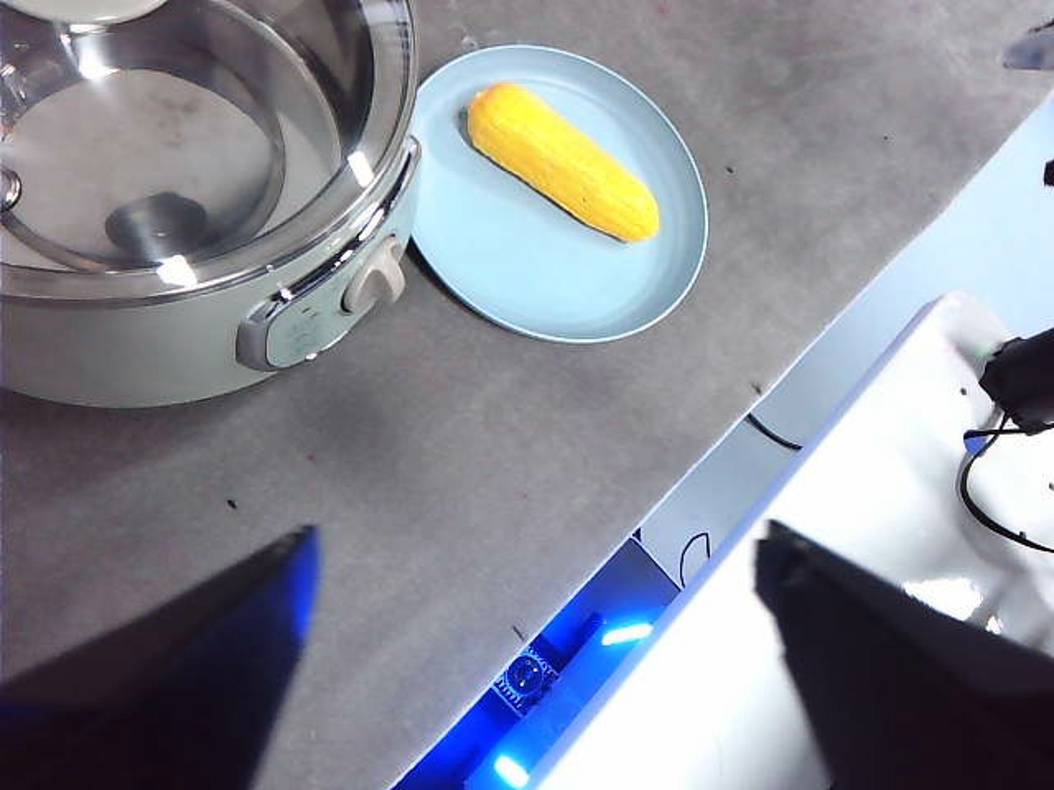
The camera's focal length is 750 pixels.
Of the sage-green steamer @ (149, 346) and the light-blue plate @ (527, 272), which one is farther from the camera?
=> The light-blue plate lies farther out.
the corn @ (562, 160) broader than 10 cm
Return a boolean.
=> False
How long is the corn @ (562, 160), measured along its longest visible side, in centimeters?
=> Estimated 13.7 cm.
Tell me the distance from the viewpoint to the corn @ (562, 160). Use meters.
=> It's about 0.450 m away.
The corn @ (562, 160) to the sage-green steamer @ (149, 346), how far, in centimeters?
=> It's about 26.2 cm.
